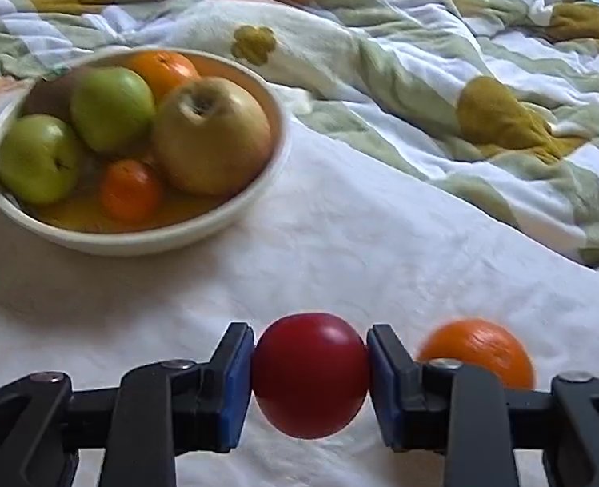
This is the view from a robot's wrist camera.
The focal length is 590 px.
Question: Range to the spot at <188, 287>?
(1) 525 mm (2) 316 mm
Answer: (2) 316 mm

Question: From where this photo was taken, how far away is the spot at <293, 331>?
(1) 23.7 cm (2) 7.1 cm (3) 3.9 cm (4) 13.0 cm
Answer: (4) 13.0 cm

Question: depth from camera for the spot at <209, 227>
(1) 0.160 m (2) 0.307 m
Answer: (2) 0.307 m

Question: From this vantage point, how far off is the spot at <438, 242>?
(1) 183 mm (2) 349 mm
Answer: (2) 349 mm

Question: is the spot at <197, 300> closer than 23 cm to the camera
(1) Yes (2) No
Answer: (2) No

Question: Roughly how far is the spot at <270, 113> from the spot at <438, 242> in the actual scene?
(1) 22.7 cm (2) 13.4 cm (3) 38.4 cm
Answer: (2) 13.4 cm

